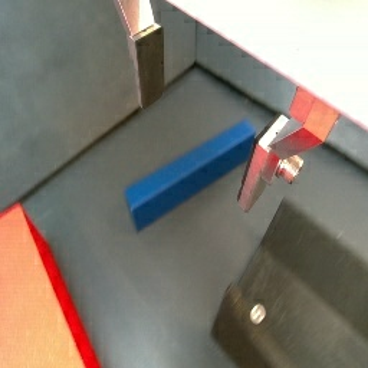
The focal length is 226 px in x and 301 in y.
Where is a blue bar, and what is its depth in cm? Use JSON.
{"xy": [187, 180], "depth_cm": 22.7}
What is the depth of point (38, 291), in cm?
14.8
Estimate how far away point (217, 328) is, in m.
0.16
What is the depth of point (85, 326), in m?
0.18
